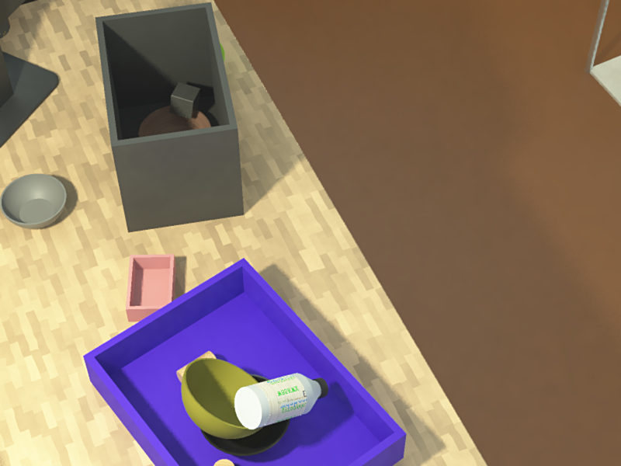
[request] Is the cube located at column 185, row 100 more than 0.1m wide, edge to edge? Answer in JSON.
[reply] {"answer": false}
[request] Width of the bottle please. Answer in metres. Answer in JSON.
[reply] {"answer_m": 0.06}
[request] In this picture, how far from the camera is the bottle in metres? Answer in JSON.
[reply] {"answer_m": 1.75}
[request] How far from the camera would you say the bowl located at column 33, row 200 is in metres? Answer in JSON.
[reply] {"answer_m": 2.13}
